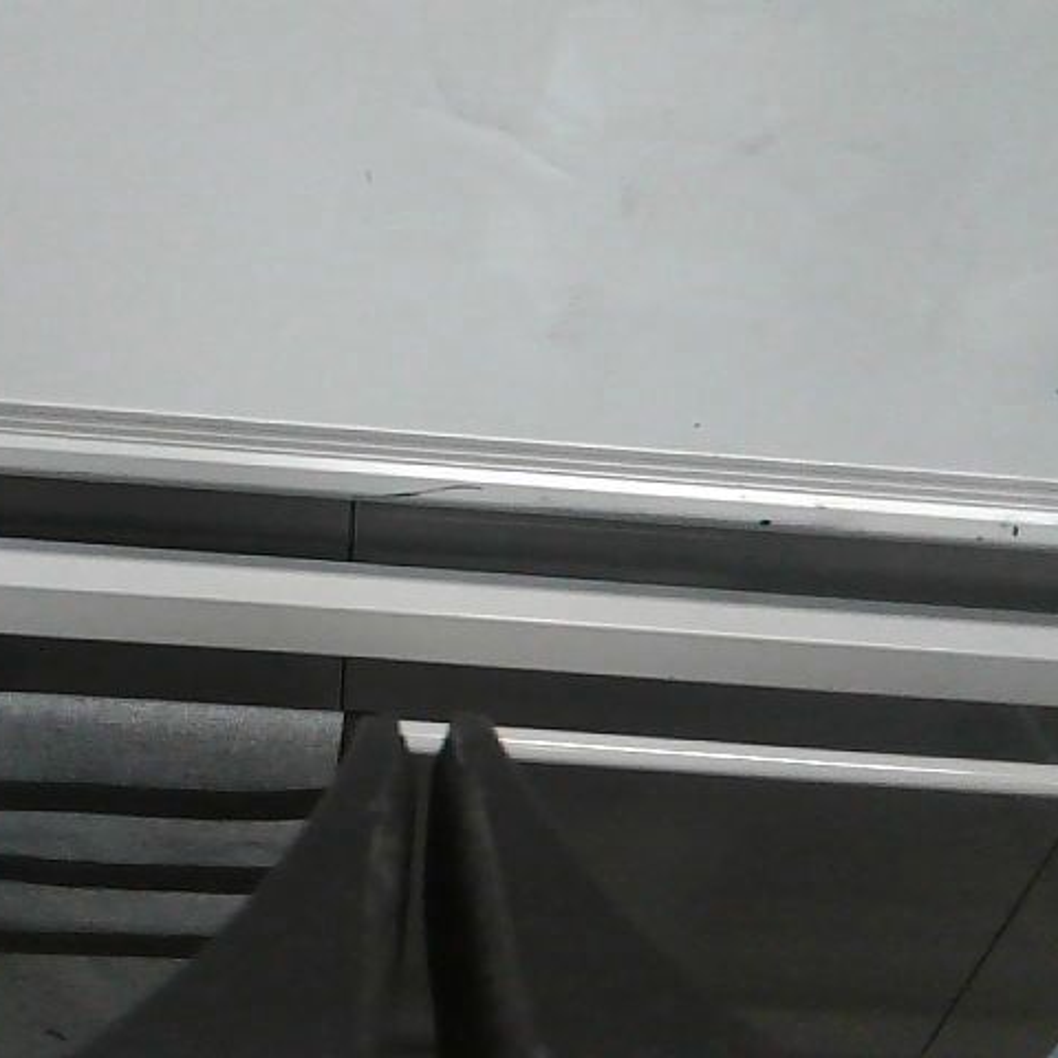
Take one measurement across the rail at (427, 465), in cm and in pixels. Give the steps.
Physical size: about 1.6 cm
Opposite edges: (425, 498), (430, 434)
Apparent size = sqrt((430 - 425)^2 + (498 - 434)^2) = 64 px
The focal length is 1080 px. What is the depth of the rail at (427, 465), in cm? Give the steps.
Depth = focal length * physical size / apparent size = 1080 * 1.6 / 64 = 27.0 cm
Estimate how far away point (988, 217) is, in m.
0.235
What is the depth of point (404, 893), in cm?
8.4
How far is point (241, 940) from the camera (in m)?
0.073
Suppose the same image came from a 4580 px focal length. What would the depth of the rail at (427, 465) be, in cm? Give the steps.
Depth = focal length * physical size / apparent size = 4580 * 1.6 / 64 = 114.5 cm
